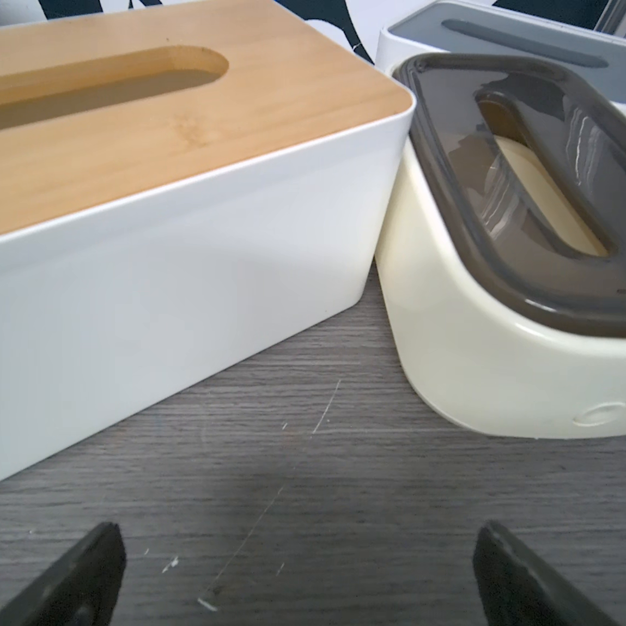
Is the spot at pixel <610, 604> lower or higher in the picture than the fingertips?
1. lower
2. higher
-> 1
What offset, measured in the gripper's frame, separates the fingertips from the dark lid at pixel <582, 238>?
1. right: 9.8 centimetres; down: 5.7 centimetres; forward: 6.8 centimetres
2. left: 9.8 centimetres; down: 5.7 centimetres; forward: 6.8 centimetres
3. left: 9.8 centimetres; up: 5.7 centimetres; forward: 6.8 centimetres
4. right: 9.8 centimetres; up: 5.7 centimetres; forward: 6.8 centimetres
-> 4
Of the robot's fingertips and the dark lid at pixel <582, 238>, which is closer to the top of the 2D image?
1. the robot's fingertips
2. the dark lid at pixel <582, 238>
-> 2
